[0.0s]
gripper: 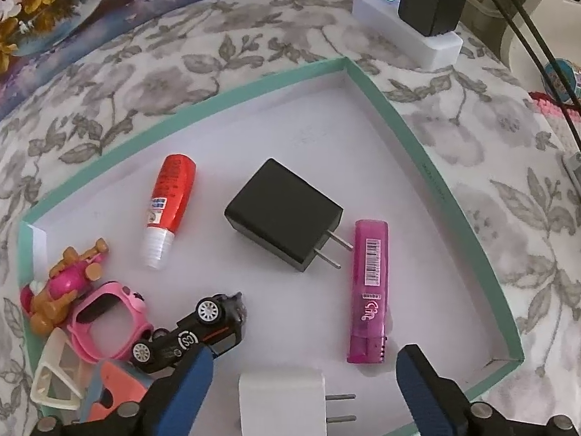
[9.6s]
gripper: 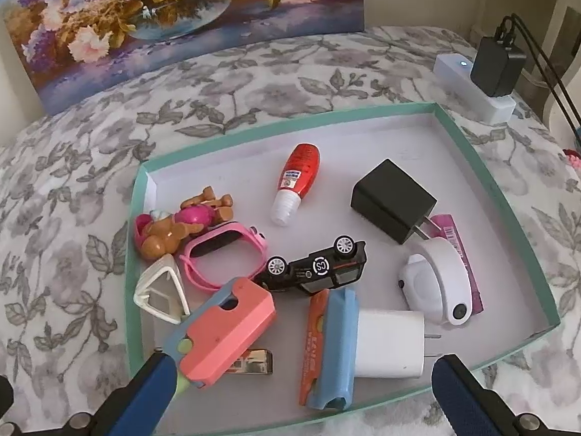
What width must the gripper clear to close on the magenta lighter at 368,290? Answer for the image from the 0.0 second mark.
0.020 m.
